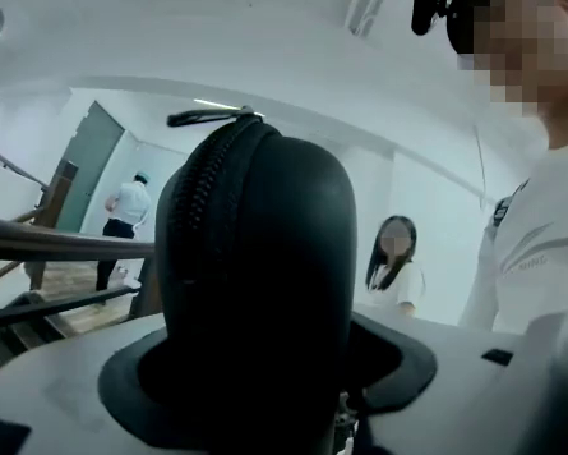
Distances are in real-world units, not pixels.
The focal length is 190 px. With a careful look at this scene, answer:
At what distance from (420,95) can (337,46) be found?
862 millimetres

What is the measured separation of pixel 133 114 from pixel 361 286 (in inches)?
158.74

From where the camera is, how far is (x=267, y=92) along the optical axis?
45.20 inches

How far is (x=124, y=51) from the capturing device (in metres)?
1.062

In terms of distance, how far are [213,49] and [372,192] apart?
5.895 ft

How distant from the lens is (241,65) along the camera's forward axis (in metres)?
1.161

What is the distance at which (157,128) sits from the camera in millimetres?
2853

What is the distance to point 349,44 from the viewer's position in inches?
51.54

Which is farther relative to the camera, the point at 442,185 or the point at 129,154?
the point at 129,154

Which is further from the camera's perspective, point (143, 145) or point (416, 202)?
point (143, 145)

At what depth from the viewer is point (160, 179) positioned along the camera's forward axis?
2860 millimetres

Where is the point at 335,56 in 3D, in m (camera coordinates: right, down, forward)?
(0.463, -1.424, 1.263)

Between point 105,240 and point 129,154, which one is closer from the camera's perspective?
point 105,240

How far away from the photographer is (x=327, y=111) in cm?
117.1

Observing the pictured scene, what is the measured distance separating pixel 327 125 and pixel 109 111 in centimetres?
323.7

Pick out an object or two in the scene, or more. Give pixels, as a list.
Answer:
- zip [198, 198]
- case [269, 306]

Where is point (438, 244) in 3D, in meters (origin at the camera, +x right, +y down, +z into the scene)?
(1.088, 0.139, 1.184)

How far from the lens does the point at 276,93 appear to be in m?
1.153
